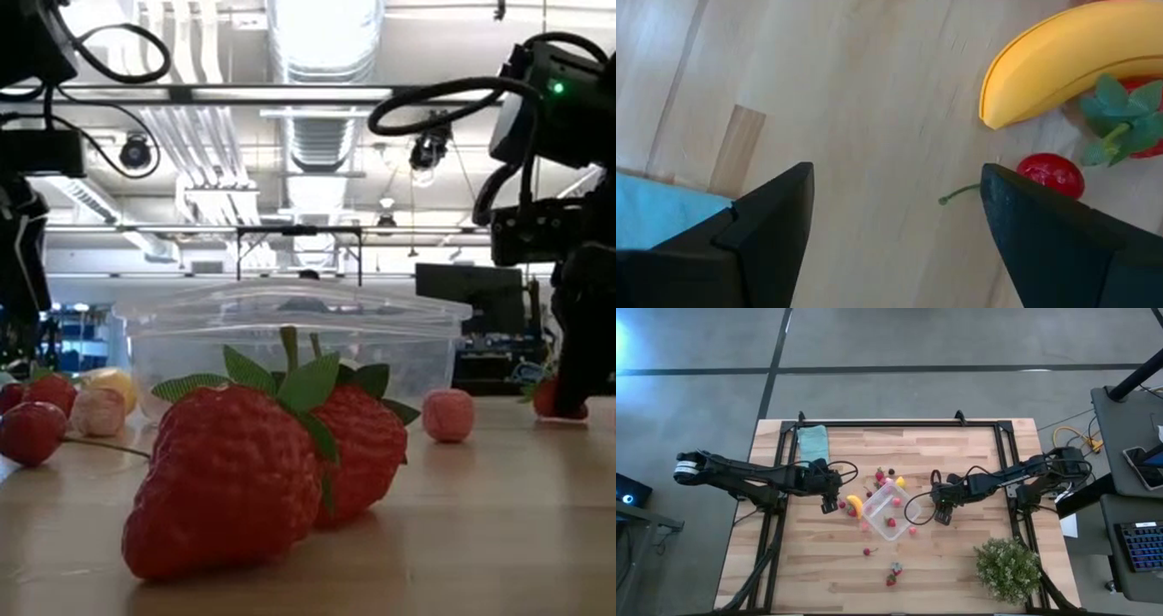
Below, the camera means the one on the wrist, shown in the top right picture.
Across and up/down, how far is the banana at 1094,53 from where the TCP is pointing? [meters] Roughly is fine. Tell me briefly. Roughly 0.08 meters to the right and 0.03 meters up.
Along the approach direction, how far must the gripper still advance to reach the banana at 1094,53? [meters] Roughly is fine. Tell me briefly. 0.04 meters along the approach axis.
